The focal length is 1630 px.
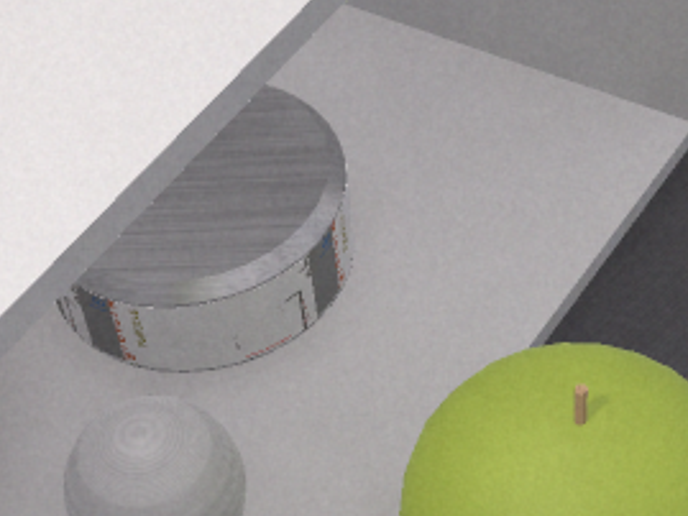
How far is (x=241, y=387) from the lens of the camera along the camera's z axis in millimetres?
423

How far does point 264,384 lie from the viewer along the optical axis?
42.3 cm

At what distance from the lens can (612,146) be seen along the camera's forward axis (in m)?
0.471

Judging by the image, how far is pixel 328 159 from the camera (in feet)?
1.401

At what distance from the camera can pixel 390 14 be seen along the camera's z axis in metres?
0.516
